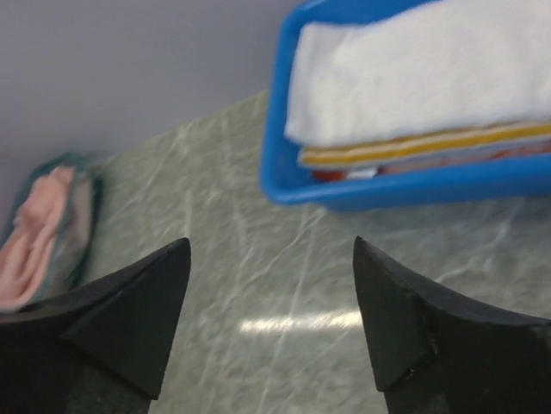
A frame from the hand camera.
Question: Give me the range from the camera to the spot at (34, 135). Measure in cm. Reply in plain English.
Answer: From where the picture was taken, the spot at (34, 135) is about 77 cm away.

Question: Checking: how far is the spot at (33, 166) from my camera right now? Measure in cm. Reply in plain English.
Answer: The spot at (33, 166) has a depth from the camera of 88 cm.

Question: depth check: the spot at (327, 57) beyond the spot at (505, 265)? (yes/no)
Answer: Yes

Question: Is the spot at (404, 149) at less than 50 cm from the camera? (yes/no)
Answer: Yes

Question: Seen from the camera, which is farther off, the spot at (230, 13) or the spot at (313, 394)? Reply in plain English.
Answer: When the spot at (230, 13) and the spot at (313, 394) are compared by camera distance, the farther is the spot at (230, 13).

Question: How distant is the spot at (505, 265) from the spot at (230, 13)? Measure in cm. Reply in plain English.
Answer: The spot at (230, 13) and the spot at (505, 265) are 50 cm apart.

